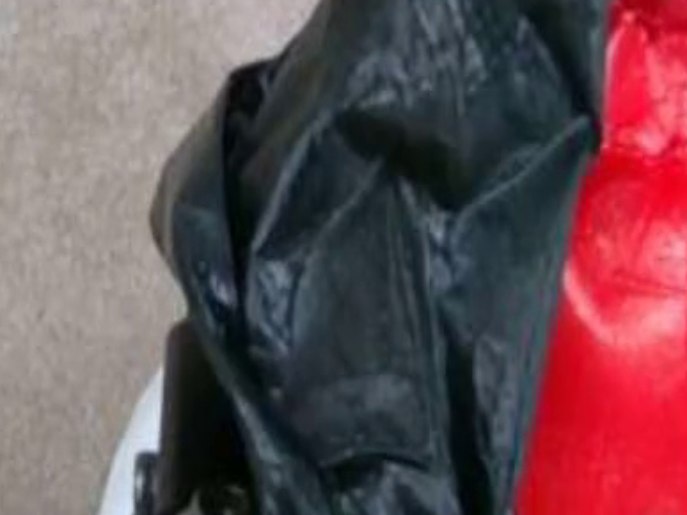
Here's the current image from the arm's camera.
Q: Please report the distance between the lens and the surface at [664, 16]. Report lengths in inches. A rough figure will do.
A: approximately 6 inches
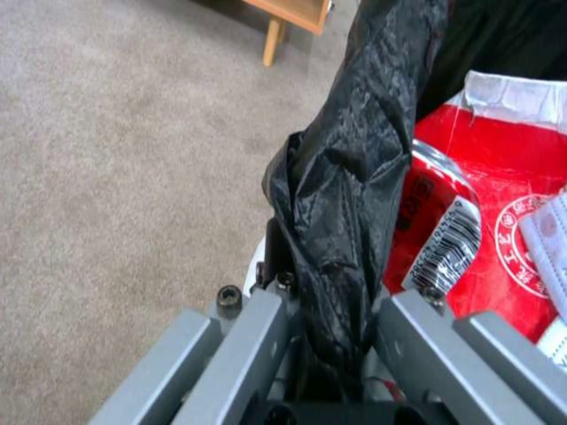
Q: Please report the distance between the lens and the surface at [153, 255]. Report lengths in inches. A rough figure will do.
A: approximately 22 inches
